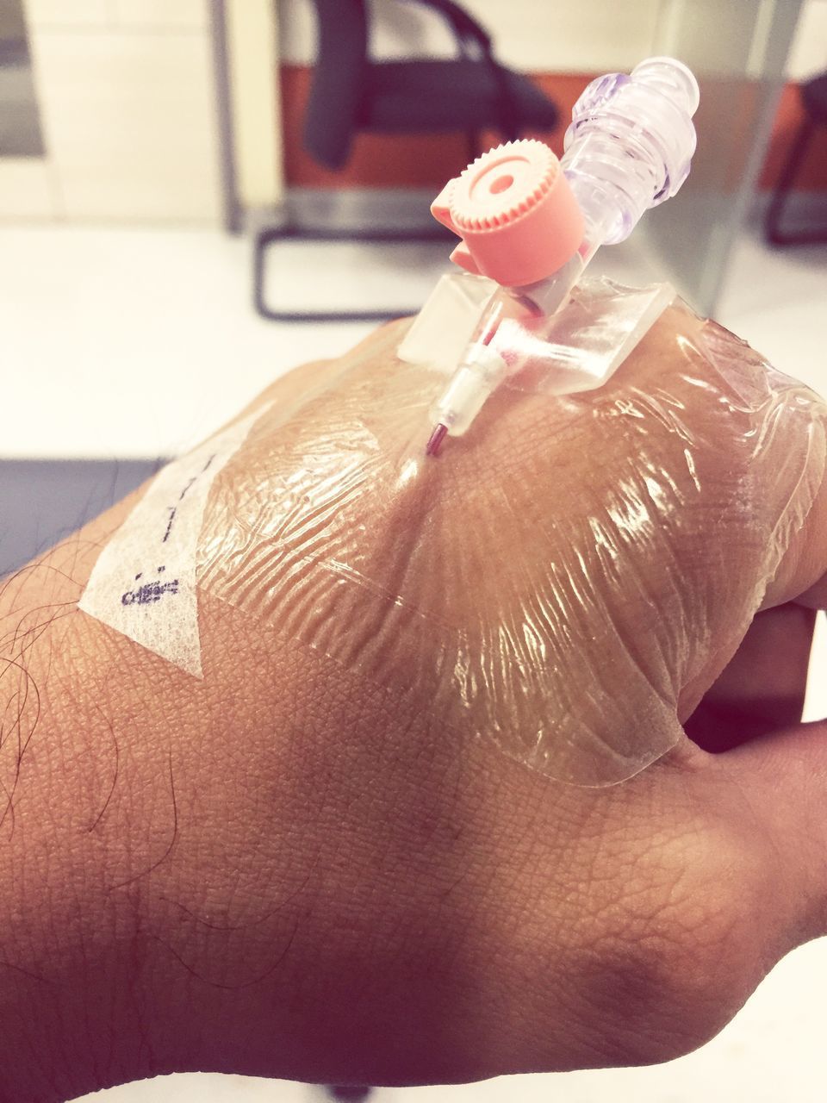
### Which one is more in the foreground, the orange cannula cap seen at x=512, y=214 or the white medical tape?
orange cannula cap

